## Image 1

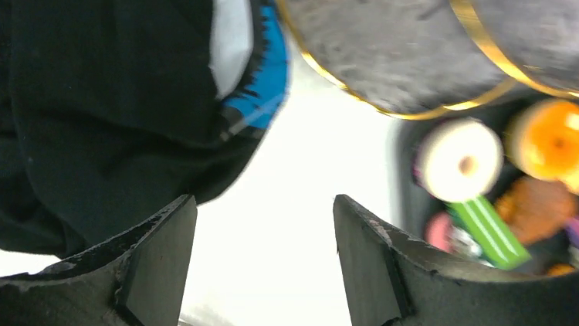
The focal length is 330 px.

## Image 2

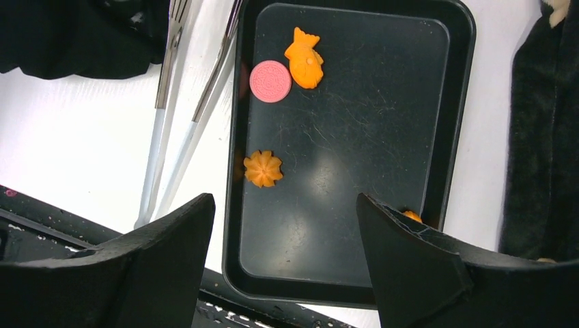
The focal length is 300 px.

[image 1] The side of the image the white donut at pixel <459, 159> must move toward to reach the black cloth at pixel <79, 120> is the left.
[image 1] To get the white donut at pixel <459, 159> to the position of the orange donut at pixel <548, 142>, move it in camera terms 8.5 cm to the right, 1.5 cm up and 1.4 cm forward.
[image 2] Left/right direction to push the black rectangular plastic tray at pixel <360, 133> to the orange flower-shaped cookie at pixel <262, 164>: left.
